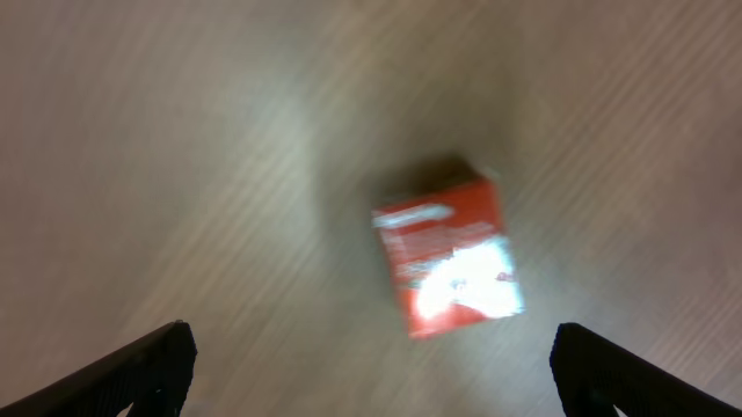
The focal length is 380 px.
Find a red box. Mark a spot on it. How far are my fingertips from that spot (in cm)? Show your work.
Where the fingertips would meet: at (366, 345), depth ≈ 9.5 cm
Red box: at (442, 231), depth ≈ 21.8 cm
Forward = object depth - fingertip depth = 21.8 - 9.5 = 12.3 cm
Right of the fingertips ≈ 4.3 cm
Down from the fingertips ≈ -2.1 cm
Distance = sqrt(forward^2 + right^2 + down^2) = sqrt(12.3^2 + 4.3^2 + (-2.1)^2) = 13.2 cm
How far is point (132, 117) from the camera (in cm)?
23.4
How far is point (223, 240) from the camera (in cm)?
25.0
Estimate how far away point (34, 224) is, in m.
0.246
